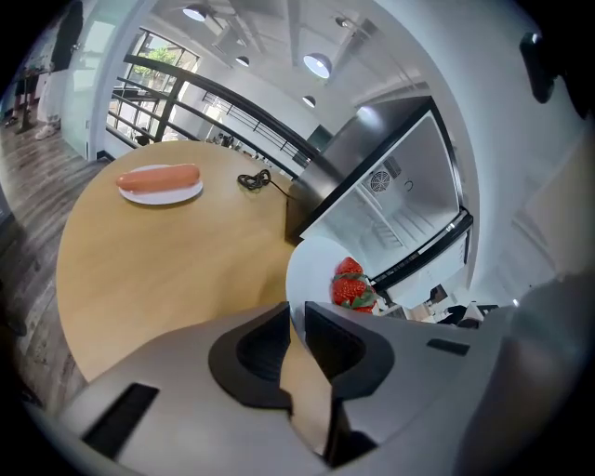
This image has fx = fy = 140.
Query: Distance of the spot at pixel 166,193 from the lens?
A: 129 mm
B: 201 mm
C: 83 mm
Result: B
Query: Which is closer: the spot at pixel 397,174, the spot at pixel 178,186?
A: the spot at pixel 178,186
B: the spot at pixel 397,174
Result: A
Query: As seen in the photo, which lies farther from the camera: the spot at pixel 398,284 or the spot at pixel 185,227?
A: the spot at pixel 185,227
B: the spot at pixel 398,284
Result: B
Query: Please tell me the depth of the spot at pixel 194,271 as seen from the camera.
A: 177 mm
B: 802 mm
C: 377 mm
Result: A
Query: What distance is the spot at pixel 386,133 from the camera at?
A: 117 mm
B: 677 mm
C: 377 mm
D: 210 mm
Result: D
